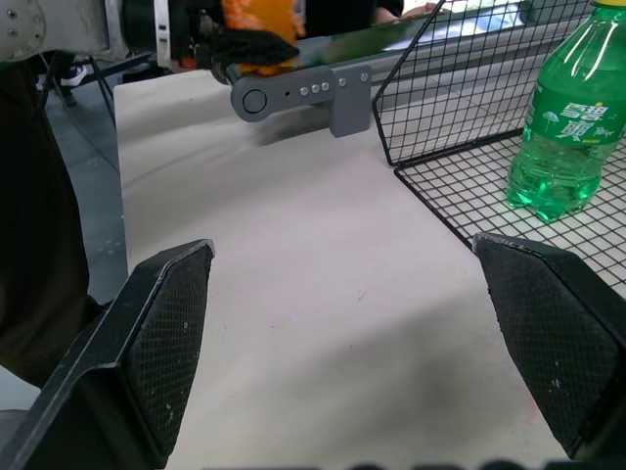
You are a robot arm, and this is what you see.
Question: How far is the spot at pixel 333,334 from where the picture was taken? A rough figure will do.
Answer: Its depth is about 227 mm.

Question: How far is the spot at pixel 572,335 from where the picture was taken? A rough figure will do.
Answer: Its depth is about 66 mm.

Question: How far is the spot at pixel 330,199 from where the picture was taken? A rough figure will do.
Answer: Its depth is about 322 mm.

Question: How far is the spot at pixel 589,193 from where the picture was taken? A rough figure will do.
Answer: Its depth is about 274 mm.

